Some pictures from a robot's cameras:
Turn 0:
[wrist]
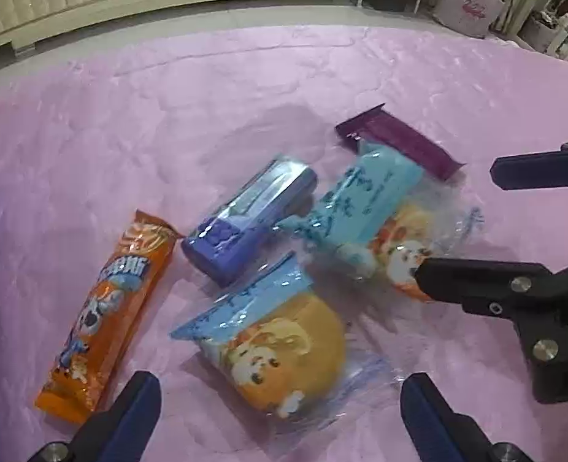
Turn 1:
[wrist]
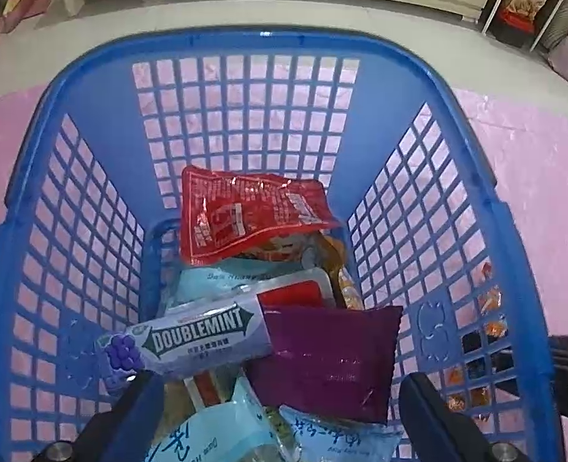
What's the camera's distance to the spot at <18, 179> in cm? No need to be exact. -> 11cm
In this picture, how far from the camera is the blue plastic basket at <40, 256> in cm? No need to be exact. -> 11cm
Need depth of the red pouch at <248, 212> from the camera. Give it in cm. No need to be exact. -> 20cm
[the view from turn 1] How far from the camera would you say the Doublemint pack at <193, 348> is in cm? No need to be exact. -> 15cm
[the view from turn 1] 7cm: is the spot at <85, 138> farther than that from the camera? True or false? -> true
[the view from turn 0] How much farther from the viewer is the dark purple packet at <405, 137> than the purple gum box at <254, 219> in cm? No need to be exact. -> 6cm
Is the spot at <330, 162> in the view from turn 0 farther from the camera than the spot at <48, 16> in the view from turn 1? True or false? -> false
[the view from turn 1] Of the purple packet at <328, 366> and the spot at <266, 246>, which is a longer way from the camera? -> the spot at <266, 246>
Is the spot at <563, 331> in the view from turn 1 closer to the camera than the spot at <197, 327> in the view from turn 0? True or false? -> false
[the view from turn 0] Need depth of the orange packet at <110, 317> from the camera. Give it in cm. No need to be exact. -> 14cm
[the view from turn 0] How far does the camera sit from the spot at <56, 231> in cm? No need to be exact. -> 19cm
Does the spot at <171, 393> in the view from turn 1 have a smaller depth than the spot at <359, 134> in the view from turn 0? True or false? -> true
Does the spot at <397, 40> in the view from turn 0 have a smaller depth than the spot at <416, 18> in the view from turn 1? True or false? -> true
